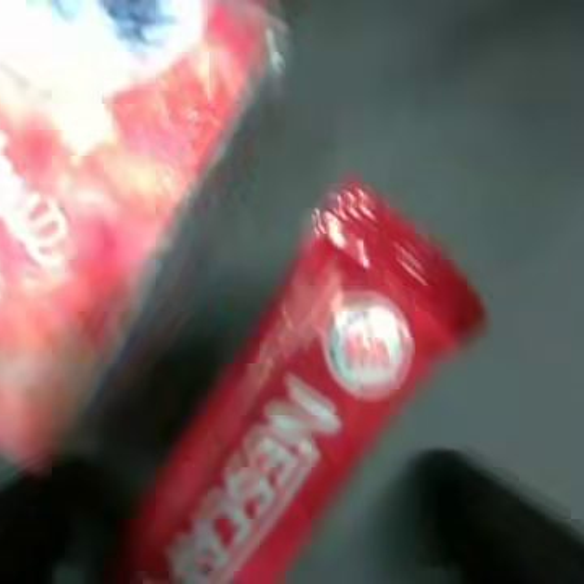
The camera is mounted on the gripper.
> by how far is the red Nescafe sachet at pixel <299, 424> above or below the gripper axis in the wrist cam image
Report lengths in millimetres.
Up 22 mm
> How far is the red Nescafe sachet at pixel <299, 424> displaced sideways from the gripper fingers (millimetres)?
Right 6 mm
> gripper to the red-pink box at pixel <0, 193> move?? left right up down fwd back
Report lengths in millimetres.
Left 35 mm / up 53 mm / back 0 mm
